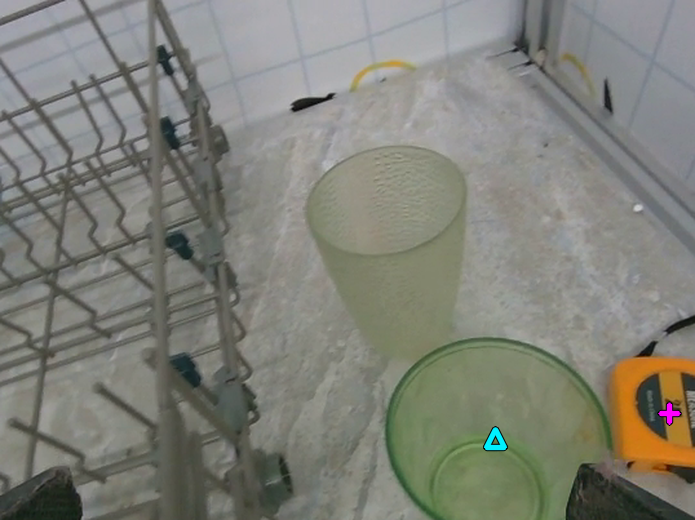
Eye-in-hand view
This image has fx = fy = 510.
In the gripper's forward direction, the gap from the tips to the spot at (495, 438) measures 14.8cm.
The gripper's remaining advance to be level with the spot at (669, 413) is 13.3cm.
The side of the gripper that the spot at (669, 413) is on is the right.
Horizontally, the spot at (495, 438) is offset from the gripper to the right.
